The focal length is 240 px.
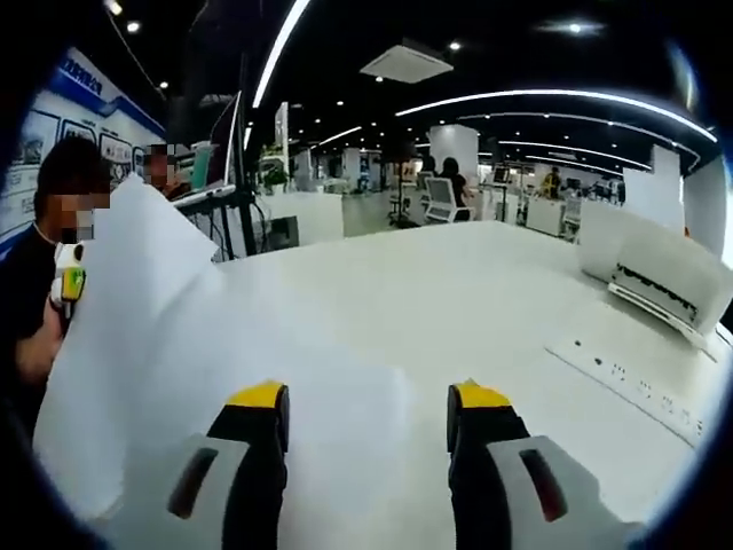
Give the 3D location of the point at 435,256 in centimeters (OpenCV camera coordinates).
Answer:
(12.4, -4.1, 42.2)

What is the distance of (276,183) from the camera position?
2.768 metres

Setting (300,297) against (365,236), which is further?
(365,236)

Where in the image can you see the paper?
(144, 343)

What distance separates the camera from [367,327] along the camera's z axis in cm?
23.2

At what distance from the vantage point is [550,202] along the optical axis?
3878 millimetres

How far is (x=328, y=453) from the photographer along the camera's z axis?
111mm

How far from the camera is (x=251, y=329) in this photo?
8.84 inches

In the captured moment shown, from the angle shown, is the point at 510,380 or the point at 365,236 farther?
the point at 365,236

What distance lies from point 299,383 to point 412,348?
0.098 metres

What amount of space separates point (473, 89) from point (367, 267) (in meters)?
4.537

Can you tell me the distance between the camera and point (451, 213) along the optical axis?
2.598 meters

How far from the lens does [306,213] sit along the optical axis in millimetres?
1811

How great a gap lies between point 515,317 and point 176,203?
24.68 inches

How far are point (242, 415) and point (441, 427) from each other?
0.115m

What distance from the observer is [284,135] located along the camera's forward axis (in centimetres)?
279.6

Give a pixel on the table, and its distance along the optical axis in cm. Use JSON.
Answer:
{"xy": [458, 298], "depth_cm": 27.8}

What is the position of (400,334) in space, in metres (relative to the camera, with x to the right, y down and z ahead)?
(0.031, 0.052, 0.219)

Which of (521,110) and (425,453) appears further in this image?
(521,110)
